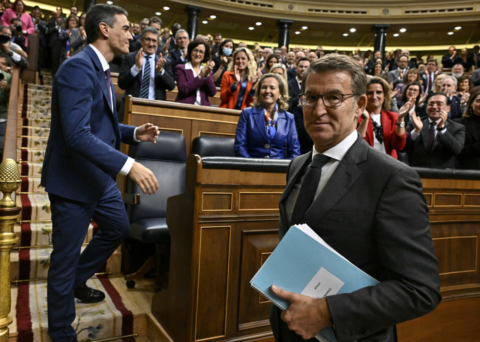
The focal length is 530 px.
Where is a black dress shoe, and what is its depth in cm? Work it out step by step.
Pixel: (88, 294)
Edge pixels: (73, 292), (104, 297)
Apparent size = sqrt((104 - 73)^2 + (297 - 292)^2) = 31 px
Actual size: about 17.1 cm
Distance from the camera = focal length * actual size / apparent size = 530 * 17.1 / 31 = 292.4 cm
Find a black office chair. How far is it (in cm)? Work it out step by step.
Pixel: (153, 204)
Edge pixels: (132, 287), (166, 133)
Apparent size = sqrt((166 - 132)^2 + (287 - 133)^2) = 158 px
Actual size: about 100.8 cm
Distance from the camera = focal length * actual size / apparent size = 530 * 100.8 / 158 = 338.1 cm
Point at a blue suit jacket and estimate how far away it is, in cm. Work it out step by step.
Pixel: (83, 132)
Edge pixels: (81, 201), (87, 46)
Apparent size = sqrt((87 - 81)^2 + (201 - 46)^2) = 155 px
Actual size: about 71.3 cm
Distance from the camera = focal length * actual size / apparent size = 530 * 71.3 / 155 = 243.8 cm
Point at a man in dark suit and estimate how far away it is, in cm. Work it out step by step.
Pixel: (87, 169)
Edge pixels: (68, 341), (106, 6)
Apparent size = sqrt((106 - 68)^2 + (341 - 6)^2) = 337 px
Actual size: about 156.3 cm
Distance from the camera = focal length * actual size / apparent size = 530 * 156.3 / 337 = 245.8 cm
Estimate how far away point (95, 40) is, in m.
2.575
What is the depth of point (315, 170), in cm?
173.9
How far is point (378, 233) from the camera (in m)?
1.596
